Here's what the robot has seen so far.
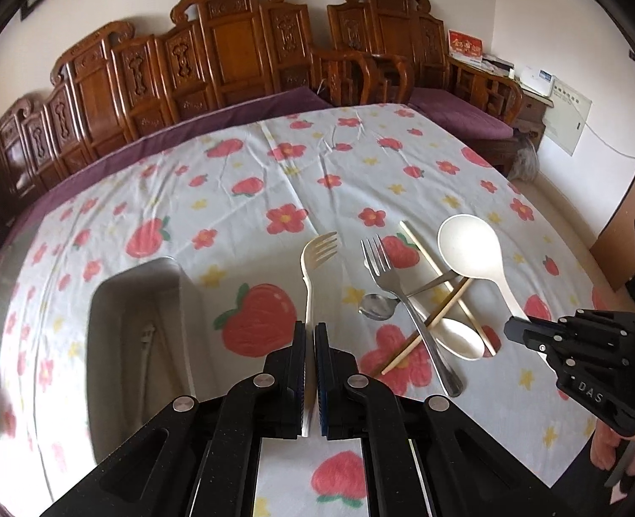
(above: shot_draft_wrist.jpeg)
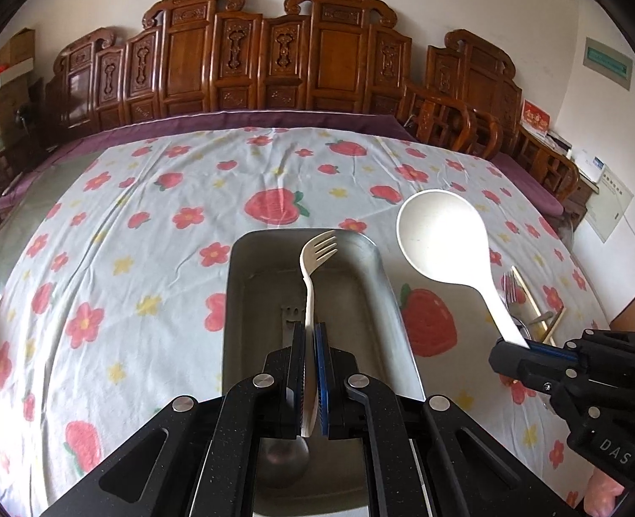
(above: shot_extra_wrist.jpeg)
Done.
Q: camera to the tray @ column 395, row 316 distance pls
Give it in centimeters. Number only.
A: 17.9
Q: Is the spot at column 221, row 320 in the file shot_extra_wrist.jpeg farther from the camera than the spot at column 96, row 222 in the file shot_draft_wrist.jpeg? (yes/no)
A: no
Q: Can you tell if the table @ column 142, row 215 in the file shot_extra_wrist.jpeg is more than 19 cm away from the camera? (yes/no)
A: yes
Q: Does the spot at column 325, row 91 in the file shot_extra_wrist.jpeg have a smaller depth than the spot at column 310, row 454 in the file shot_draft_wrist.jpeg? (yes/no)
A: no
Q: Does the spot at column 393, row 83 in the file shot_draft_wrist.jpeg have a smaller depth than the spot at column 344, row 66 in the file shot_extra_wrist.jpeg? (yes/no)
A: yes
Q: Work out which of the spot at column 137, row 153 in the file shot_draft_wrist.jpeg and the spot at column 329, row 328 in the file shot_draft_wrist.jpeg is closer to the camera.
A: spot at column 329, row 328 in the file shot_draft_wrist.jpeg
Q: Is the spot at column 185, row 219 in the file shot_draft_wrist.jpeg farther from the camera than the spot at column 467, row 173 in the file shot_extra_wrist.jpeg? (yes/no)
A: no
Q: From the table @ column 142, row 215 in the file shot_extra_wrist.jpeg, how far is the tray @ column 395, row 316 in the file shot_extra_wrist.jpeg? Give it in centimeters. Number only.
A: 33.7
